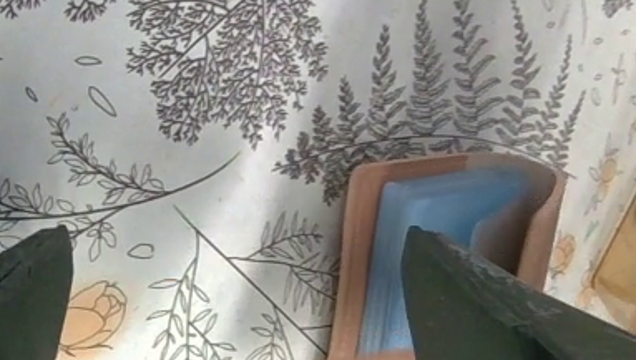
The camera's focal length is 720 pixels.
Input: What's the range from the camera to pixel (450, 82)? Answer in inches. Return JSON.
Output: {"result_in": 9.3}
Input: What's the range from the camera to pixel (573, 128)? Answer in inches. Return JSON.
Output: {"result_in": 11.7}
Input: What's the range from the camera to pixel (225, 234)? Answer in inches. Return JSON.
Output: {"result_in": 7.4}
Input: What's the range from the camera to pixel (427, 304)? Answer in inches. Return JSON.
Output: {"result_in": 5.3}
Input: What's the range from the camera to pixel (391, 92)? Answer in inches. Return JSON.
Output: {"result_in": 8.6}
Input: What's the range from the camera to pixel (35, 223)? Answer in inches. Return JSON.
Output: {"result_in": 5.9}
